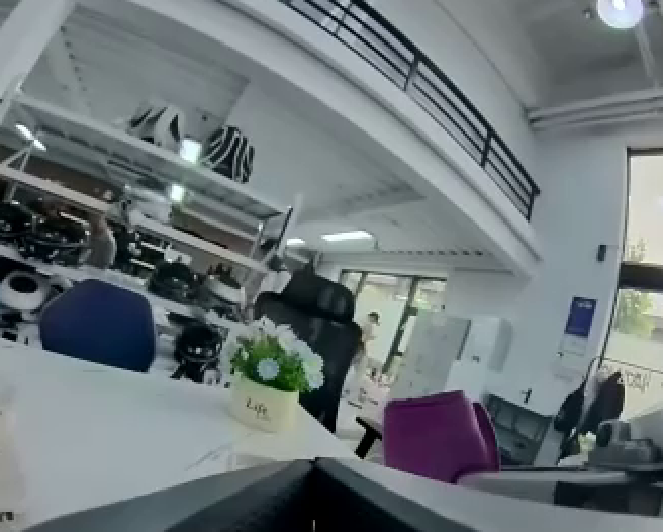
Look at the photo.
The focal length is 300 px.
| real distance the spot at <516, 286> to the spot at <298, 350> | 3.98 meters. |
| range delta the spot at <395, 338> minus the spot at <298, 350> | 4.29 meters. |
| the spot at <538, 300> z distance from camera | 3.35 meters. |
